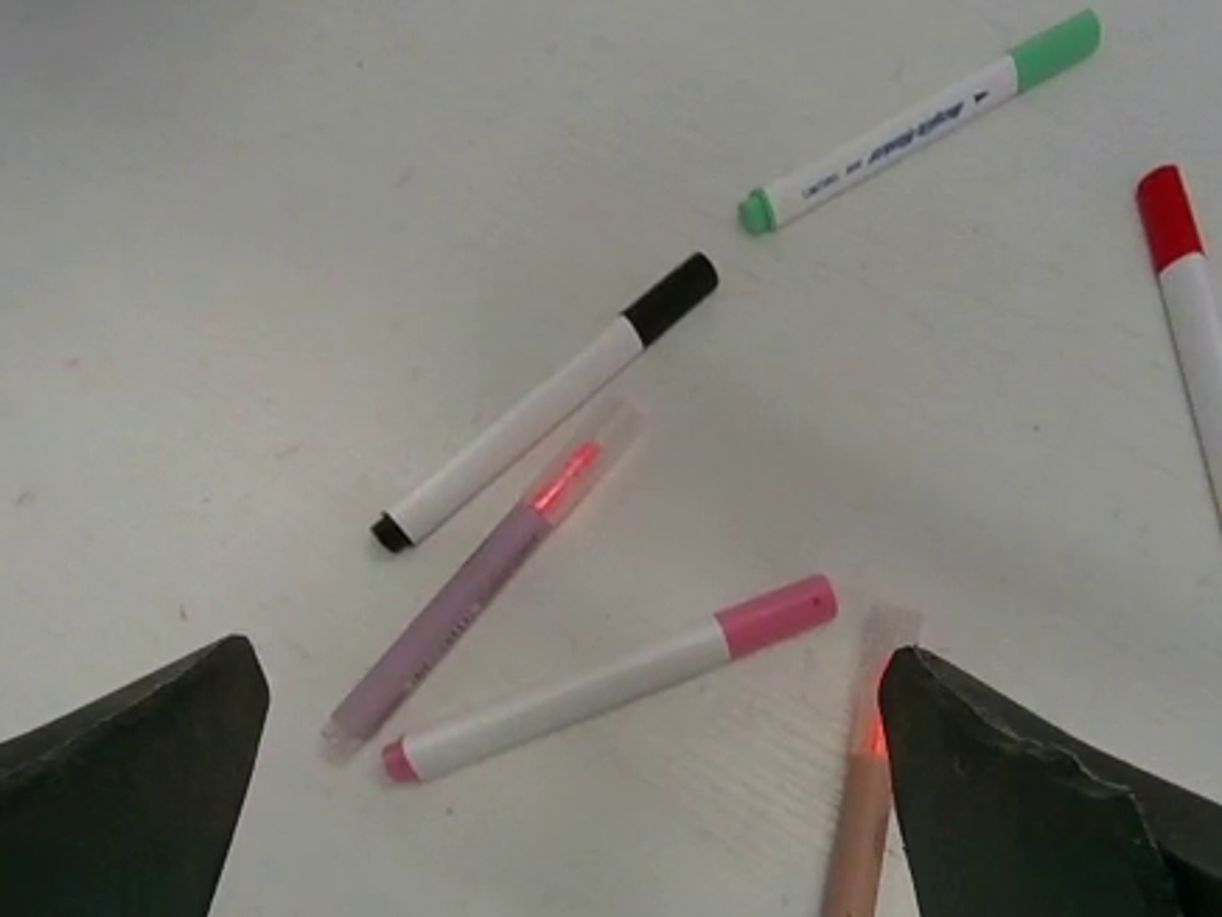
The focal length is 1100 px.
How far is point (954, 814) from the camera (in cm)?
12.0
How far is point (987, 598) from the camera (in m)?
0.28
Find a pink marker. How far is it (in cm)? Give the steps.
Location: (797, 607)
Edge pixels: (387, 772), (832, 594)
Size in pixels = √((832 − 387)² + (772 − 594)²) = 479 px
Physical size ≈ 12.2 cm
Depth = focal length × physical size / size in pixels = 1100 × 12.2 / 479 = 28.0 cm
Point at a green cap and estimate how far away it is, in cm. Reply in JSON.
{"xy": [1058, 46], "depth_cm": 32.6}
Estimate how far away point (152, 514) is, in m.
0.32
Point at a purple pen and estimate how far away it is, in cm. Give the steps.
Location: (598, 444)
Edge pixels: (330, 754), (630, 405)
Size in pixels = √((630 − 330)² + (754 − 405)²) = 460 px
Physical size ≈ 12.5 cm
Depth = focal length × physical size / size in pixels = 1100 × 12.5 / 460 = 29.9 cm
